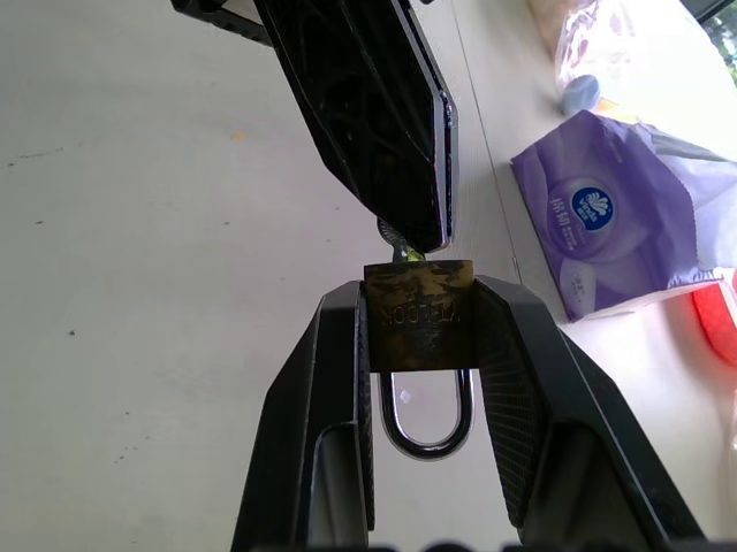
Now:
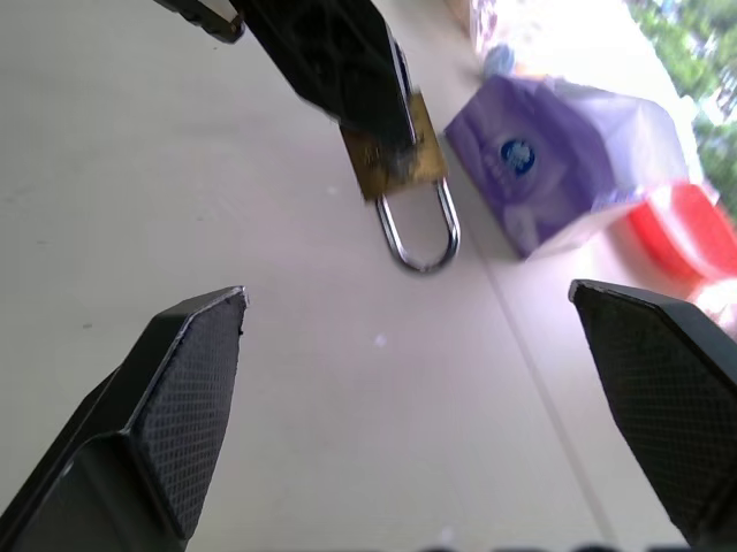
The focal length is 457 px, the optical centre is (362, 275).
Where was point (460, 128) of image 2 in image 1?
[530, 161]
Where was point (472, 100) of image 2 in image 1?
[551, 135]
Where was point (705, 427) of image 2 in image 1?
on the gripper
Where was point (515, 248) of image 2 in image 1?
[565, 307]
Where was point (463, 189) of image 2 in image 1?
[521, 225]
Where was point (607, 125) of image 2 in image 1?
[701, 192]
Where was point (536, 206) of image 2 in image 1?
[601, 268]
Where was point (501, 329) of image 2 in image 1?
hidden
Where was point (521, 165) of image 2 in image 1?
[594, 217]
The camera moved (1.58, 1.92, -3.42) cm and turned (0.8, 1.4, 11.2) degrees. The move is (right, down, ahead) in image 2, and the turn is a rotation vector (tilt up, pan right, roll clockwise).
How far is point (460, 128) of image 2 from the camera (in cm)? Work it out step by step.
Match in image 1: (530, 161)
Lens distortion: small
With the camera's turn undone = (530, 161) rotated by (-0.8, -1.4, -11.2) degrees = (493, 140)
Parallax in x = 493 − 460 = 33 px
Pixels from centre = 493 − 362 = 131 px
Depth = (focal length × move right − pixels from centre × move ahead) / parallax = (457 × 1.58 − 131 × (-3.42)) / 33 = (722.06 − (-448.02)) / 33 = 1170.08 / 33 = 35.5 cm
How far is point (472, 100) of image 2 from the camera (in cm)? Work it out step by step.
Match in image 1: (551, 135)
Lens distortion: small
With the camera's turn undone = (551, 135) rotated by (-0.8, -1.4, -11.2) degrees = (508, 111)
Parallax in x = 508 − 472 = 36 px
Pixels from centre = 508 − 362 = 146 px
Depth = (focal length × move right − pixels from centre × move ahead) / parallax = (457 × 1.58 − 146 × (-3.42)) / 36 = (722.06 − (-499.32)) / 36 = 1221.38 / 36 = 33.9 cm
